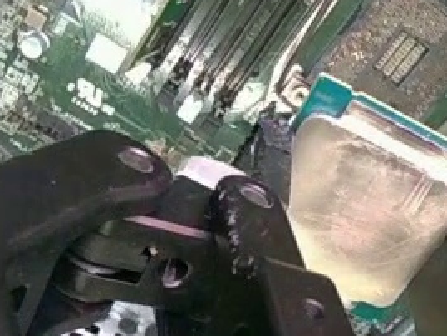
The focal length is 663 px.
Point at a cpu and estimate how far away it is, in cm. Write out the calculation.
Pixel: (374, 207)
Edges: (291, 154), (439, 243)
Size in pixels = √((439 − 291)² + (243 − 154)²) = 173 px
Physical size ≈ 4.0 cm
Distance = focal length × physical size ÷ size in pixels = 663 × 4.0 ÷ 173 = 15.3 cm
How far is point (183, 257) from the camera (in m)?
0.11
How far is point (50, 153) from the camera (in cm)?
9.5
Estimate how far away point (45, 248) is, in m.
0.08
